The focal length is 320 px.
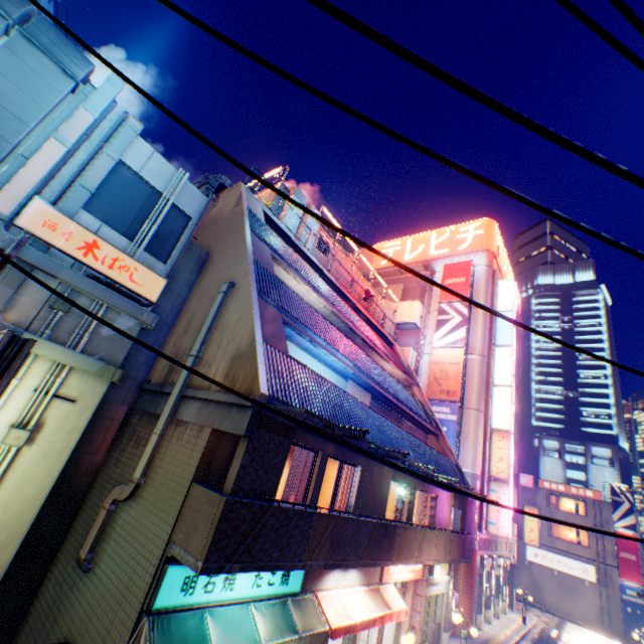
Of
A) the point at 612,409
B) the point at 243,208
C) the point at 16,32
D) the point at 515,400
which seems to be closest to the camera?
the point at 16,32

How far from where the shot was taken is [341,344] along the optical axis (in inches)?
536

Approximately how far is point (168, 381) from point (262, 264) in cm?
484

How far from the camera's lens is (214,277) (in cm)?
1105

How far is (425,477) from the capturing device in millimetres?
2926

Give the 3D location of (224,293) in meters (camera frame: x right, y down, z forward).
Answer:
(-2.88, -0.85, 9.55)

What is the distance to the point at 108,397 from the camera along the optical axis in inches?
369

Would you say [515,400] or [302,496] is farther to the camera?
[515,400]

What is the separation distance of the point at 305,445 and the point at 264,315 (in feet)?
13.8

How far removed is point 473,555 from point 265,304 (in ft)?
72.7

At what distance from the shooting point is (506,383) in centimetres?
2548

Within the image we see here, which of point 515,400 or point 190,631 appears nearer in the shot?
point 190,631

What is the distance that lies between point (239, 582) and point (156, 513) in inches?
98.8

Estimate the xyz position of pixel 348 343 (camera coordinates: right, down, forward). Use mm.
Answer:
(1211, 983, 14625)

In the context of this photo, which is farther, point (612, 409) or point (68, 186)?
point (612, 409)

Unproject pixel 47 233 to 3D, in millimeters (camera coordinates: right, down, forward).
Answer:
(-5342, -1715, 6273)

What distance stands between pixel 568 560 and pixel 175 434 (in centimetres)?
4685

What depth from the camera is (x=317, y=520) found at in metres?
7.97

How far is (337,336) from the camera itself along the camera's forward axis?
13.8 m

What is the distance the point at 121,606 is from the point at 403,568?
11297mm

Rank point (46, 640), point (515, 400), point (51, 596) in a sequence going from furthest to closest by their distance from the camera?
point (515, 400), point (51, 596), point (46, 640)

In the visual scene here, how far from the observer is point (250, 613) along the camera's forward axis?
729 cm

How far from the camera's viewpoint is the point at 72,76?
658cm
